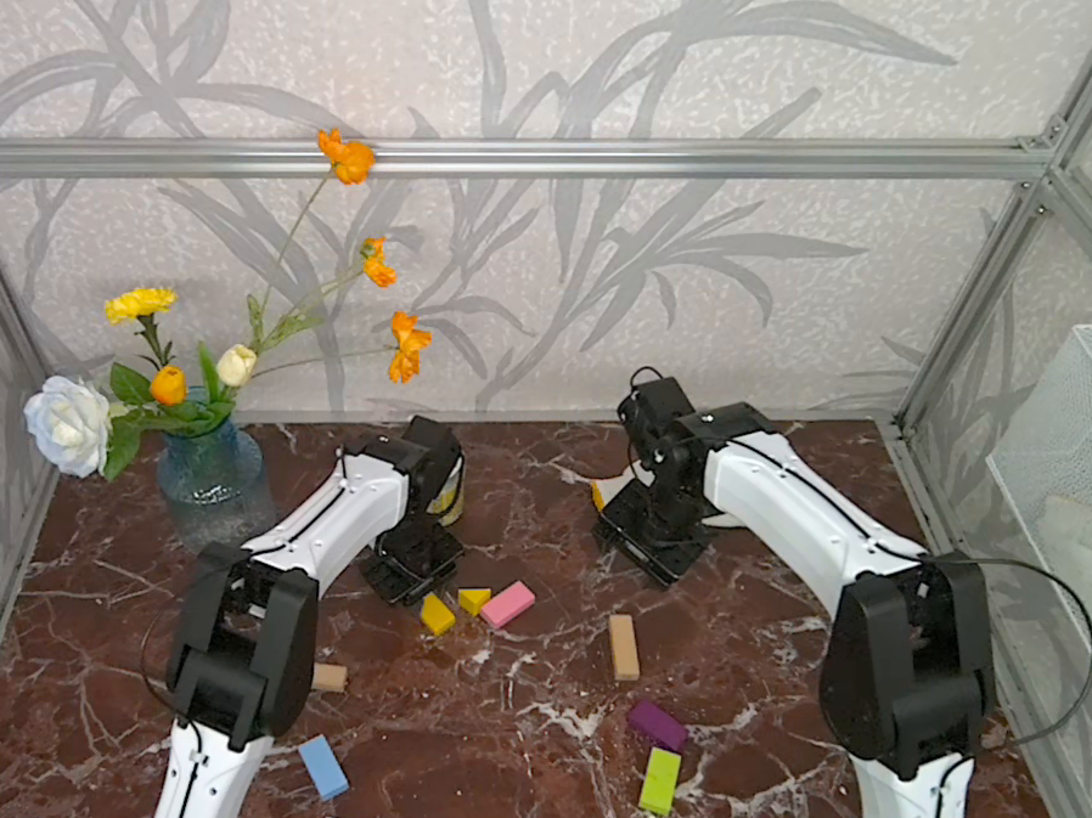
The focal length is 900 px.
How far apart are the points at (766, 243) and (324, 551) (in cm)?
70.4
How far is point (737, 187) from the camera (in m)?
1.02
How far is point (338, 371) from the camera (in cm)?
122.4
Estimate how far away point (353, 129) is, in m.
0.96
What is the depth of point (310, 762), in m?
0.91
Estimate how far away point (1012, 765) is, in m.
0.92
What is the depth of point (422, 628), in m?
1.03
